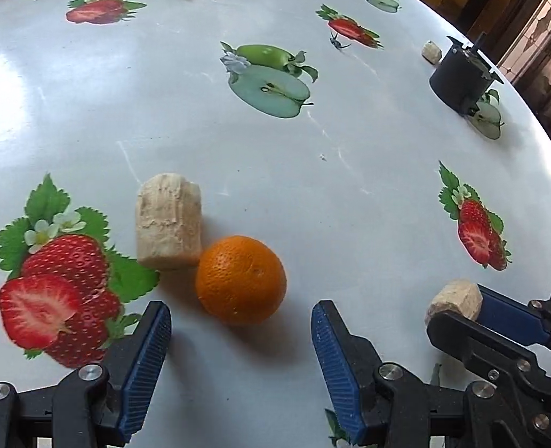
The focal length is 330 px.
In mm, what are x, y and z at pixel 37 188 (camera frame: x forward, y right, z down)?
(130, -116, -18)

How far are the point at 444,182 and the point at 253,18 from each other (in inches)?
8.67

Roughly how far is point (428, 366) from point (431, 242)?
7.7 centimetres

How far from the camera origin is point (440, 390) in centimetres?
7.5

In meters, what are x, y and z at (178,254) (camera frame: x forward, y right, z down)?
(0.118, -0.036, 0.011)

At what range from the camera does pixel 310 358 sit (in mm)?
135

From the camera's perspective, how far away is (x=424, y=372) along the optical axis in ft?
0.483

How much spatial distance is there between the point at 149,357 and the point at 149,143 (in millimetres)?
116

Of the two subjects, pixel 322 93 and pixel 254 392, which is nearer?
pixel 254 392

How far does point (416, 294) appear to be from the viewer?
16.8 centimetres

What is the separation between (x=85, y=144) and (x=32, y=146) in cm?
3.2

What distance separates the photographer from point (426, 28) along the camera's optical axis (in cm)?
38.1

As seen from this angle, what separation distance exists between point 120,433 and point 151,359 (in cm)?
3.2

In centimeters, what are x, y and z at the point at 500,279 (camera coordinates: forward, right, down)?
(19.9, 16.7, 4.0)

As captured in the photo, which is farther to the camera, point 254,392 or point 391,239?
point 391,239

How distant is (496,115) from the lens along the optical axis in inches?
12.14

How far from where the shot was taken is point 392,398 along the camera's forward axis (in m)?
0.070

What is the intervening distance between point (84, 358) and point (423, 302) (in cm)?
16.9

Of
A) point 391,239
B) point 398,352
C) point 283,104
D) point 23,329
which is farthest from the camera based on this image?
point 283,104

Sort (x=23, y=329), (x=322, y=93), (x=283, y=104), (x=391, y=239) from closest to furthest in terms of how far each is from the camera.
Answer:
(x=23, y=329) < (x=391, y=239) < (x=283, y=104) < (x=322, y=93)

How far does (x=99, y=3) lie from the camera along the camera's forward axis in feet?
0.732

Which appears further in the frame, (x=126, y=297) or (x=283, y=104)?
(x=283, y=104)

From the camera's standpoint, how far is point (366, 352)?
89mm
